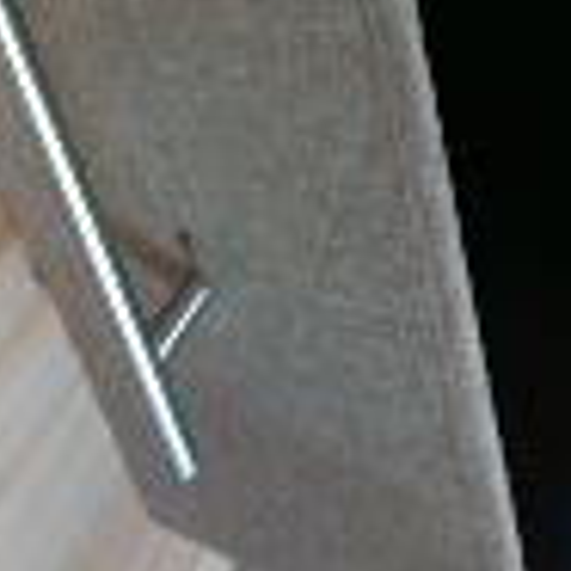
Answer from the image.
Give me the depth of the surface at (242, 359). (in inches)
around 10.1 in
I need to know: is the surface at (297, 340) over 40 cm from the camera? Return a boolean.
false
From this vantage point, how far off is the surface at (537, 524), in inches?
around 12.6 in
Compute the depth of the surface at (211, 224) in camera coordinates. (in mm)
around 229 mm
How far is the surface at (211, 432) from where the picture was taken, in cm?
around 29.8 cm
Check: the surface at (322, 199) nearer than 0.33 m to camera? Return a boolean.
true
